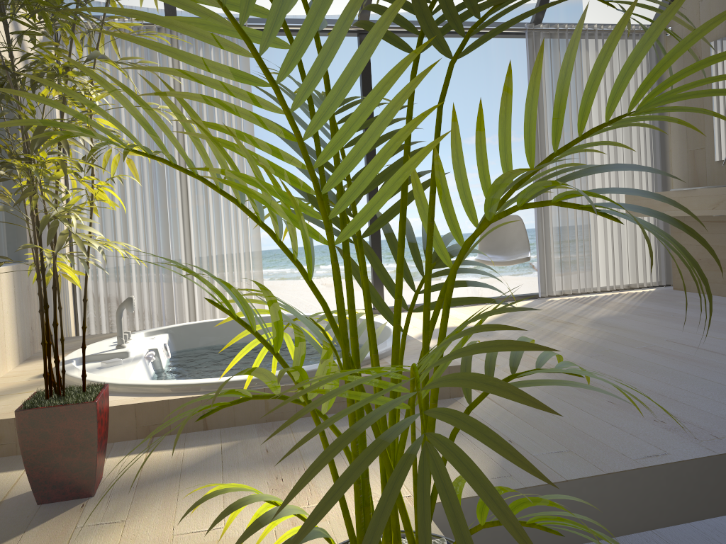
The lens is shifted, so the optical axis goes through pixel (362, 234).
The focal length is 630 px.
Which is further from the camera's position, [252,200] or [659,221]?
[659,221]

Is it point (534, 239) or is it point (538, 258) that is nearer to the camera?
point (538, 258)

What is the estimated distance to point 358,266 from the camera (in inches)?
39.0

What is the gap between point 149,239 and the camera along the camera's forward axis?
4130mm

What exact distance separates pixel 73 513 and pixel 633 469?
1474mm

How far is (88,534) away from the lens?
1495 mm

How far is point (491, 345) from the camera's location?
56 centimetres

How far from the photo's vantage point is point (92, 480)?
170cm

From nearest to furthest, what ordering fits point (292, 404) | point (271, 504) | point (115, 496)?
1. point (271, 504)
2. point (115, 496)
3. point (292, 404)

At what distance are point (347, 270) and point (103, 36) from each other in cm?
163

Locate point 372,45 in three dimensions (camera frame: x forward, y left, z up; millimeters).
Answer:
(619, -9, 186)

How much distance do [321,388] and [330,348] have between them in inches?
3.8

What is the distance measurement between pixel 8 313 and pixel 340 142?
2.71 m

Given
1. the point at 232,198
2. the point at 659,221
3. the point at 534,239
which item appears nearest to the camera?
the point at 232,198

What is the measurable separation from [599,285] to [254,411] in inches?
136

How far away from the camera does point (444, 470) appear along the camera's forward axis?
0.49 meters

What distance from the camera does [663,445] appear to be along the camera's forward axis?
1.84 metres

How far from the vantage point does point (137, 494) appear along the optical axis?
1.70 metres

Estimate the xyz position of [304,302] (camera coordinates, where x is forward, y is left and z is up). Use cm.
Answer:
(1484, 138, -162)

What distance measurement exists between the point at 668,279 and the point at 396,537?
487 cm

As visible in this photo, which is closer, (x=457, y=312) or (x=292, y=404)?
(x=292, y=404)

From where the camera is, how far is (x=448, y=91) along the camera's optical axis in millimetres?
14998

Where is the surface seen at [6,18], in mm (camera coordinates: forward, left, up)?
(1598, 907, 551)
